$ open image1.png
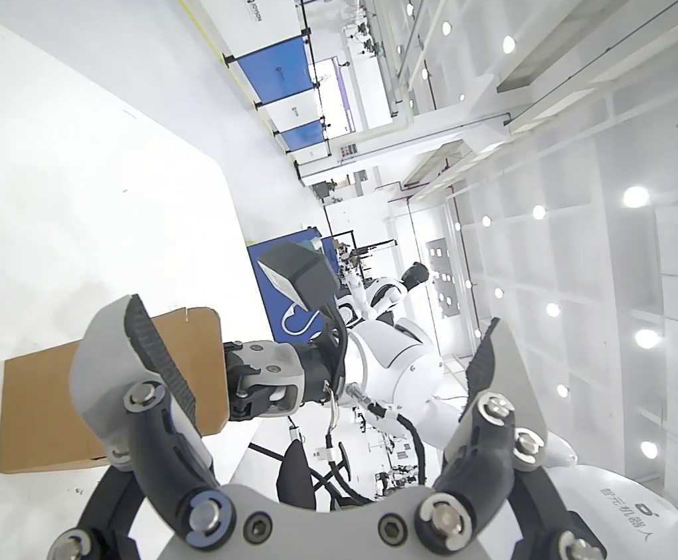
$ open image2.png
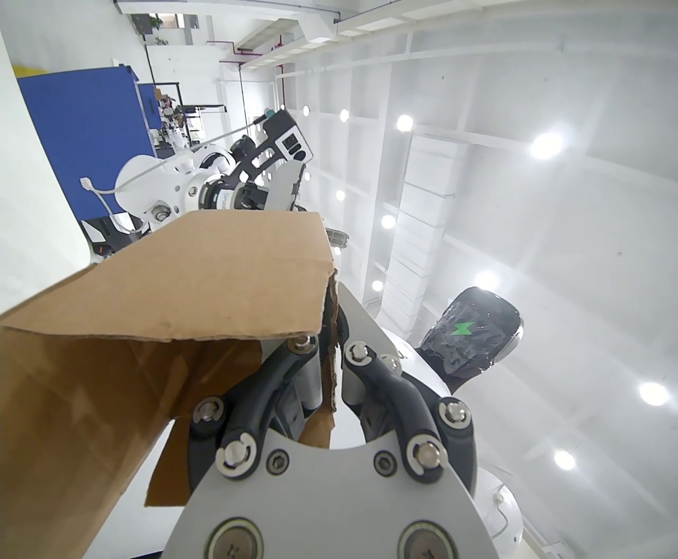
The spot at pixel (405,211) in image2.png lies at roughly 499.2 cm from the camera.
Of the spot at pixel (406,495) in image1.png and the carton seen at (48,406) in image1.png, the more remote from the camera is the carton seen at (48,406) in image1.png.
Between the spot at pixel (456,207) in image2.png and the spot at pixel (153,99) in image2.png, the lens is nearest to the spot at pixel (153,99) in image2.png.
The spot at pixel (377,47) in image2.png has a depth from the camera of 467.9 cm.
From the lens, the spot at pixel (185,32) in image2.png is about 544.0 cm away.
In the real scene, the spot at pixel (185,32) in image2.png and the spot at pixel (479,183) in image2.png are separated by 736.4 cm, point to point.
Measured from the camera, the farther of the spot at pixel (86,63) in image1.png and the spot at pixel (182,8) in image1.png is the spot at pixel (182,8) in image1.png.
